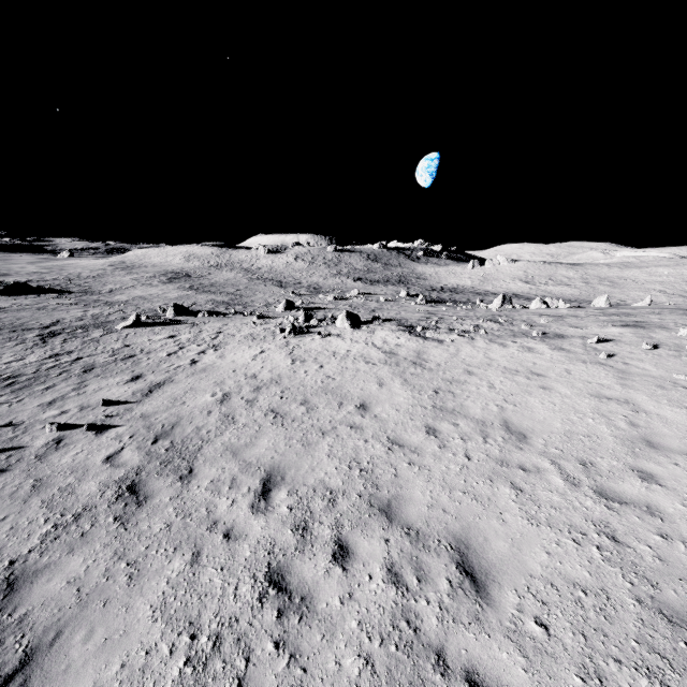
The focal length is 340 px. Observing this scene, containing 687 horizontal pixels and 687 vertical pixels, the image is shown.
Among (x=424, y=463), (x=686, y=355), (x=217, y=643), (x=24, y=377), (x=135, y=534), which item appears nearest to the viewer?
(x=217, y=643)

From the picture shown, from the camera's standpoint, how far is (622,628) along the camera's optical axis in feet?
13.6

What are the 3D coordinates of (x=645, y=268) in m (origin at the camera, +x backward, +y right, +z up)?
(-69.44, 61.08, 15.08)

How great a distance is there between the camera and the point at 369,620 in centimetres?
445

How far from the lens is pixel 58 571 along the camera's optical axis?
5391mm

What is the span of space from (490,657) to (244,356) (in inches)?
584

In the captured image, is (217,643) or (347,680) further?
(217,643)

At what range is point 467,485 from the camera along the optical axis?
6711 mm

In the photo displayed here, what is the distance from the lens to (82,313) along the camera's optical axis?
109 feet

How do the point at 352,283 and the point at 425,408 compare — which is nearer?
the point at 425,408

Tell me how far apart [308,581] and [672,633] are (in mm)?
4494

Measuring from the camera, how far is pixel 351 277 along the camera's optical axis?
78.7 metres

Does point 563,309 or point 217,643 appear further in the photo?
point 563,309

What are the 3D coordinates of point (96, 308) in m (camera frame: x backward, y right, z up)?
(-36.41, -26.22, 3.70)

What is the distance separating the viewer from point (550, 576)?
15.8 ft

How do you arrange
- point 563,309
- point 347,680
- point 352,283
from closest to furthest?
point 347,680
point 563,309
point 352,283

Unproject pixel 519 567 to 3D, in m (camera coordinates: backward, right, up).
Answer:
(-5.00, 2.55, -3.26)

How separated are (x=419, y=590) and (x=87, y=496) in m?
6.75

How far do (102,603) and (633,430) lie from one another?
10.5 metres

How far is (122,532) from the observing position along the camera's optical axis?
20.0 feet

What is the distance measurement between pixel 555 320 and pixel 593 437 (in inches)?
480

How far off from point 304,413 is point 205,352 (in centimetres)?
1037

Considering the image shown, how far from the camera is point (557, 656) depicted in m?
3.93
